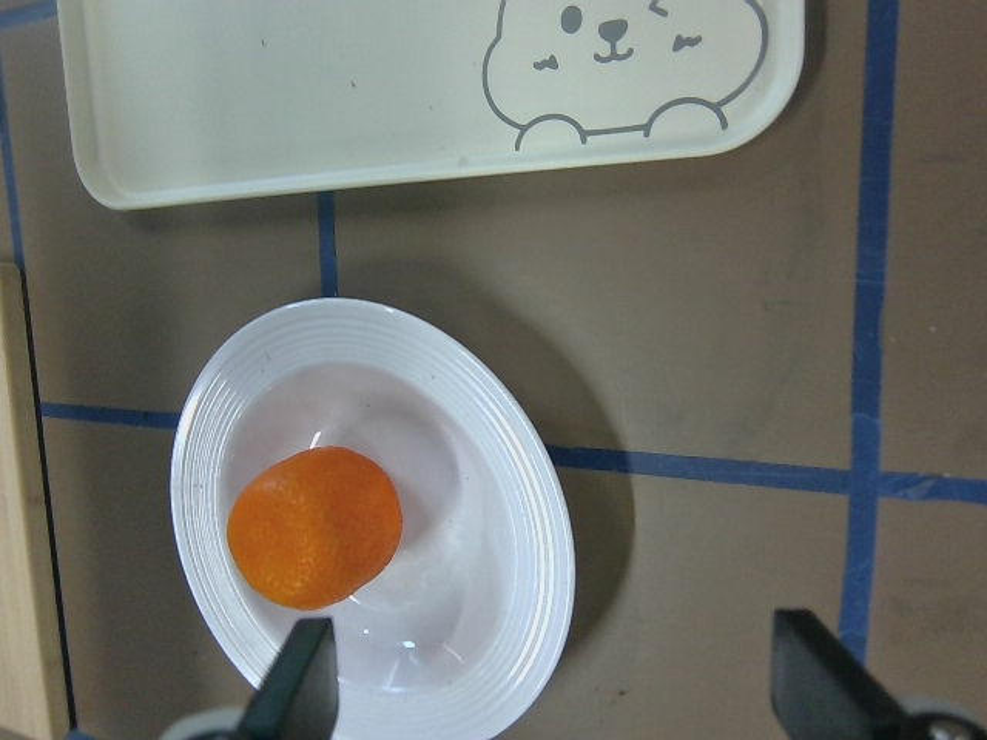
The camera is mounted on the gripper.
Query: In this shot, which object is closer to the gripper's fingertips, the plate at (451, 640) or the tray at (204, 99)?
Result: The plate
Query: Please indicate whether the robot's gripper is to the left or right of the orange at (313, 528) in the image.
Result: Right
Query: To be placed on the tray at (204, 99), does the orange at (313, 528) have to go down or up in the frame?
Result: Up
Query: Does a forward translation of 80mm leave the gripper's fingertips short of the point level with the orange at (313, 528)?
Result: Yes
